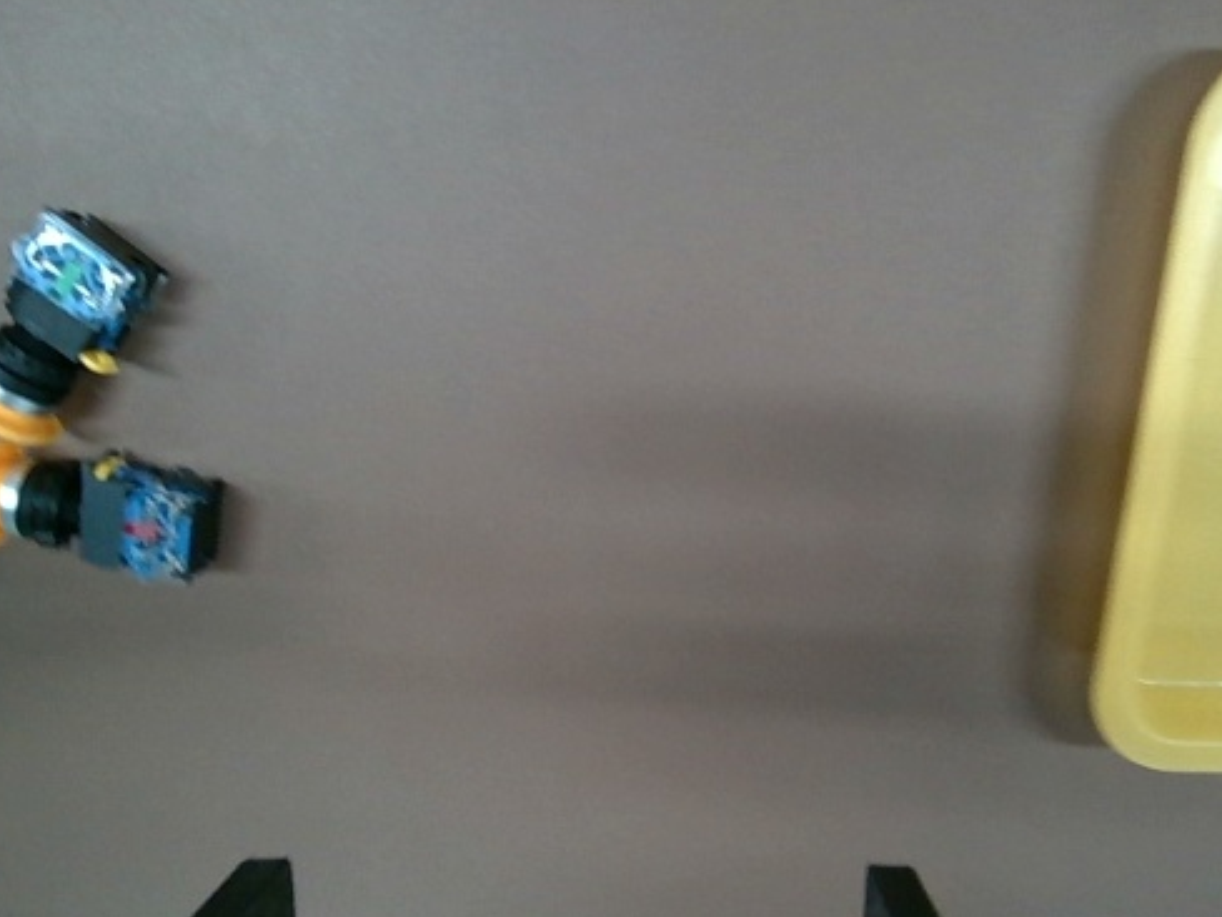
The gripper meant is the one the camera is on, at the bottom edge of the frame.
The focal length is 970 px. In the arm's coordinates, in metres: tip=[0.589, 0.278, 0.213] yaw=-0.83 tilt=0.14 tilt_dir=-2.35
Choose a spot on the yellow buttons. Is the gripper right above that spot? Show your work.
Yellow buttons: pixel (51, 306)
Going straight down, the gripper lands at: (614, 545)
Gap right in the image ≈ -0.184 m
Gap up in the image ≈ 0.094 m
Image right, in the arm's axes = (cos(yaw), sin(yaw)) = (cos(-0.83), sin(-0.83)) = (0.675, -0.738)
Image up, in the arm's axes = (-sin(yaw), cos(yaw)) = (0.738, 0.675)
Move = gap right × image right + gap up × image up = -0.184 × (0.675, -0.738) + 0.094 × (0.738, 0.675) = (-0.055, 0.199) m
Target = tip + move = (0.589, 0.278) + (-0.055, 0.199) = (0.534, 0.477) m
Length of the move = √((-0.055)² + 0.199²) = 0.206 m
Lined up (within 0.02 m)? 0.206 ≥ 0.02, so no
